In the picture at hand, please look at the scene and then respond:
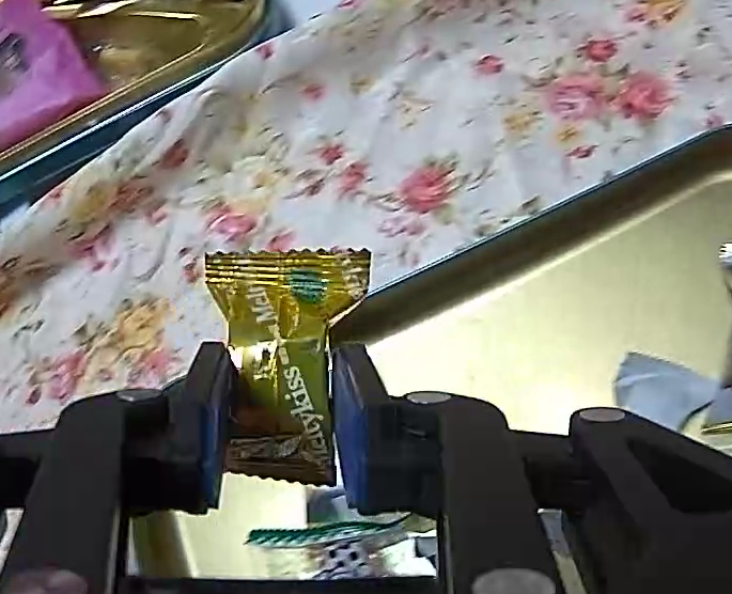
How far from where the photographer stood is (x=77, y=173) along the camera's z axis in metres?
0.366

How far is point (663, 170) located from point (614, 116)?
0.049 meters

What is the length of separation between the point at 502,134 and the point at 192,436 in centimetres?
29.3

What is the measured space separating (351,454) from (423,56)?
0.311 metres

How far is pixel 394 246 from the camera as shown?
35.6 centimetres

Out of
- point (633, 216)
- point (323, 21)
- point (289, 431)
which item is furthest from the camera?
point (323, 21)

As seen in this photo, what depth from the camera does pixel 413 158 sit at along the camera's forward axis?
0.369 metres

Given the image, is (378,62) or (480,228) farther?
(378,62)

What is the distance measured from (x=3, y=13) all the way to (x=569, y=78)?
29.3 centimetres

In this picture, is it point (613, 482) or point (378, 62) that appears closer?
point (613, 482)

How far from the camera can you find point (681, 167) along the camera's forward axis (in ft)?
1.028

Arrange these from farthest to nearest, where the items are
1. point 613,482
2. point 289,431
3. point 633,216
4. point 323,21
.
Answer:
point 323,21, point 633,216, point 289,431, point 613,482

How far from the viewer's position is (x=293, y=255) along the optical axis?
0.148 m

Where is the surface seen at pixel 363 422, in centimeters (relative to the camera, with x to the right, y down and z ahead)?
(0.0, 1.6, 10.2)

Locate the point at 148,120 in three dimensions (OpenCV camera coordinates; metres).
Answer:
(-0.105, -0.084, 0.368)

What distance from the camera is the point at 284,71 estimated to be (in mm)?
372

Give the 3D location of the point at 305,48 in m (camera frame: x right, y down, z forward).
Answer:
(-0.028, -0.119, 0.368)

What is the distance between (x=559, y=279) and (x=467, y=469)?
255 mm

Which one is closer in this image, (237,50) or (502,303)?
(502,303)

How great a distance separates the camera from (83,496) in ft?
0.238

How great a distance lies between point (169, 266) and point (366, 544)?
0.553ft

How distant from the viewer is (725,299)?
12.00 inches

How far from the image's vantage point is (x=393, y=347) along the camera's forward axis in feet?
1.102
